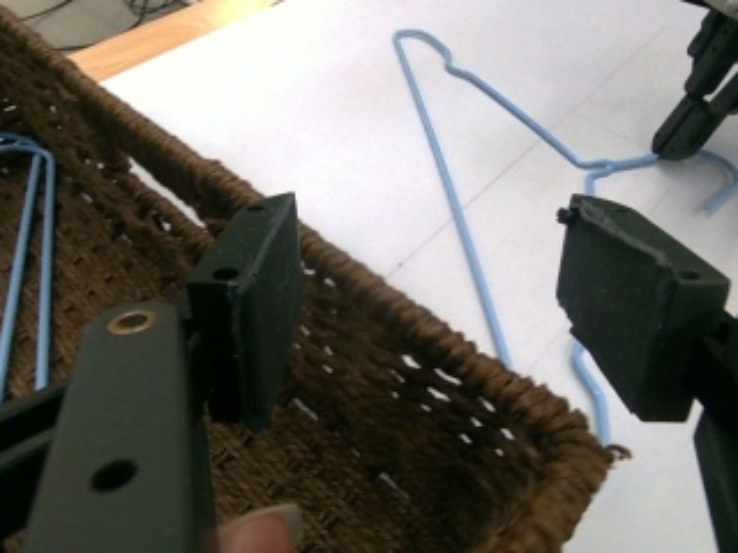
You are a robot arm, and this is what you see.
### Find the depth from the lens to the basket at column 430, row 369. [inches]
I'd estimate 5.2 in.

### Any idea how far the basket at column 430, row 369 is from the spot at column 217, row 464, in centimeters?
Roughly 13.0 cm in a straight line.

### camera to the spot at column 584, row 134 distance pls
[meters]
Somewhere near 0.356 m.

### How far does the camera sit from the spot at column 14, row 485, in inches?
It's about 2.6 in away.

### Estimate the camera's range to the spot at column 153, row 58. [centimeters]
Approximately 42.7 cm.

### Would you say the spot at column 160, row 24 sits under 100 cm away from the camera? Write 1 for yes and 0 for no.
1

